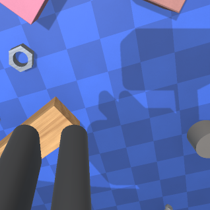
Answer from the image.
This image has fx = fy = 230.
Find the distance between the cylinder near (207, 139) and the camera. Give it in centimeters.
I'd say 23.2 cm.
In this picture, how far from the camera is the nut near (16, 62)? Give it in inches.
7.8 in.
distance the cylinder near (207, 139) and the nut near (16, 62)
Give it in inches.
It comes to 7.4 in.
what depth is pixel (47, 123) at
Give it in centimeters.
Approximately 20.9 cm.
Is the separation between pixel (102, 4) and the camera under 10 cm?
Nope.
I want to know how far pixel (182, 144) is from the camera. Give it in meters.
It's about 0.260 m away.
